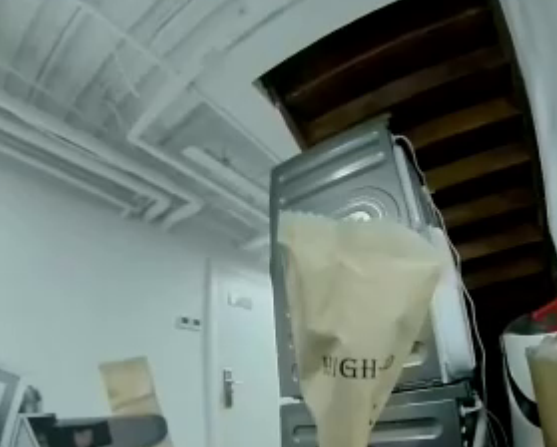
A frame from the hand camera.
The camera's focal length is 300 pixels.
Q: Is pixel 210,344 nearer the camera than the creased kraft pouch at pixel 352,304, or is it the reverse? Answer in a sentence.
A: The creased kraft pouch at pixel 352,304 is the nearer one.
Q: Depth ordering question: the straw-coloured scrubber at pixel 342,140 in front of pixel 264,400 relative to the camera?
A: This image doesn't seem to have a straw-coloured scrubber in it.
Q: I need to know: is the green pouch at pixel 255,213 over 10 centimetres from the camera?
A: This photo doesn't show any green pouch.
